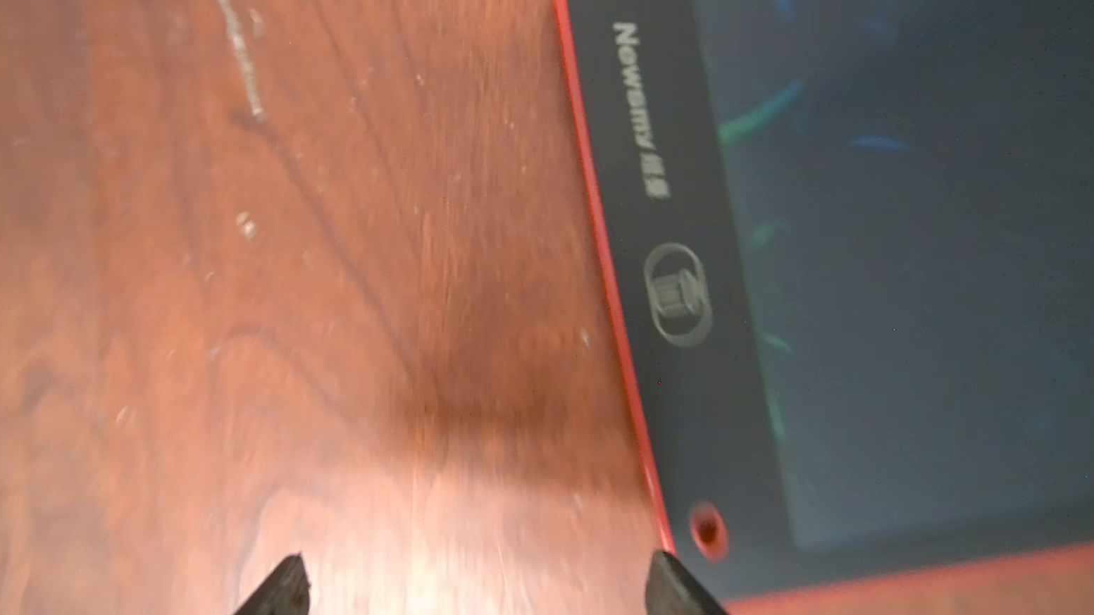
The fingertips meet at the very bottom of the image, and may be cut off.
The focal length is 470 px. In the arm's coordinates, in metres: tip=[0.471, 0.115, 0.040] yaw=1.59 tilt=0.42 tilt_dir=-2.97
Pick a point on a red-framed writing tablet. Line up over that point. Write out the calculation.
Red-framed writing tablet: at (924, 227)
Spot straight below the gripper: (494, 527)
Error right in the picture: about 0.096 m
Error up in the picture: about 0.069 m
Picture right, in the arm's axes = (cos(yaw), sin(yaw)) = (cos(1.59), sin(1.59)) = (-0.019, 1.000)
Picture up, in the arm's axes = (-sin(yaw), cos(yaw)) = (-1.000, -0.019)
Move = error right * picture right + error up * picture up = 0.096 * (-0.019, 1.000) + 0.069 * (-1.000, -0.019) = (-0.071, 0.095) m
Target = tip + move = (0.471, 0.115) + (-0.071, 0.095) = (0.400, 0.210) m
Length of the move = sqrt((-0.071)^2 + 0.095^2) = 0.119 m
Lined up already (within 0.02 m)? 0.119 >= 0.02, so no
